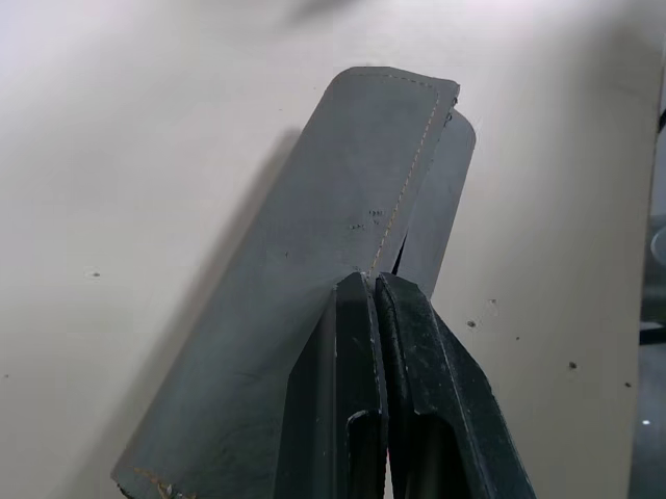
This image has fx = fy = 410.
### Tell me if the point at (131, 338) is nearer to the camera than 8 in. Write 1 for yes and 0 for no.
1

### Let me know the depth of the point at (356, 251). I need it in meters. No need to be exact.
Around 0.11 m.

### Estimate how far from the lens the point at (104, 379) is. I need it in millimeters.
Its depth is about 118 mm.

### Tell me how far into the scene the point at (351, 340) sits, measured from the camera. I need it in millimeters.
Somewhere near 68 mm.

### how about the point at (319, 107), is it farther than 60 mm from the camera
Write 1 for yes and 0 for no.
1

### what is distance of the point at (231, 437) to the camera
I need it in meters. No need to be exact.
Its depth is about 0.08 m.

